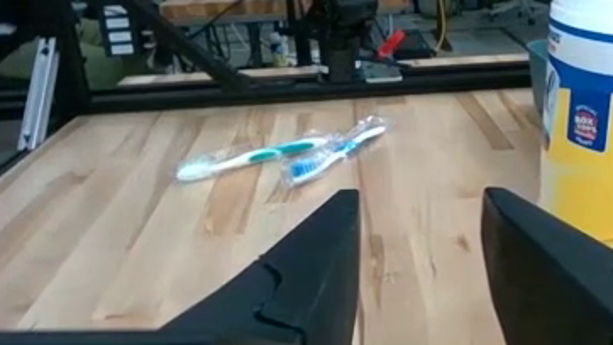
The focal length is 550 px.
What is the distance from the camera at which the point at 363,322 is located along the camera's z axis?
35.5 centimetres

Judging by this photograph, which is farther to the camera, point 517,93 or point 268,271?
point 517,93

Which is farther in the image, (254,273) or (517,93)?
(517,93)

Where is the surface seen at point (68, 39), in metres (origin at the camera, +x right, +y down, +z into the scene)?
(-0.303, -0.173, 0.744)

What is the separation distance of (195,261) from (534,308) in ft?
1.25

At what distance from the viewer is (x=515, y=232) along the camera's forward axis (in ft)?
0.28

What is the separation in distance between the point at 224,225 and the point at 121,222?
93 mm

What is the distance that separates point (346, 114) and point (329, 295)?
64.2 centimetres

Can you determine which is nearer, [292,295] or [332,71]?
[292,295]

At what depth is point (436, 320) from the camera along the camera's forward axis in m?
0.35

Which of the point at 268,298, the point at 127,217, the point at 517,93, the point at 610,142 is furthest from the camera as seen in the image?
the point at 517,93

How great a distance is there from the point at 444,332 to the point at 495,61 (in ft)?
1.78

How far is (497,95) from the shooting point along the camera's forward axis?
715 mm

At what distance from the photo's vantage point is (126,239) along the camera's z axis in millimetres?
479

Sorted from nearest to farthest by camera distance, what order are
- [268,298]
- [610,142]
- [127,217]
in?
[268,298], [610,142], [127,217]

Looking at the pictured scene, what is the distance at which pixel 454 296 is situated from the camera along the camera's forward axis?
364 mm

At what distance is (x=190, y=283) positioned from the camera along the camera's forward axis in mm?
412

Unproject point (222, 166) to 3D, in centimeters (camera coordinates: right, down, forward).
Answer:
(-8.3, -0.7, 58.4)

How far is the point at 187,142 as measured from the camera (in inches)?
26.12

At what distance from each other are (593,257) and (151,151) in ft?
2.03

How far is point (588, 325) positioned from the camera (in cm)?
6.2

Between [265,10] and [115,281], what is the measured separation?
5.399 feet

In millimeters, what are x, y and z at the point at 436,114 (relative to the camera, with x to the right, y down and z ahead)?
(163, -73, 676)
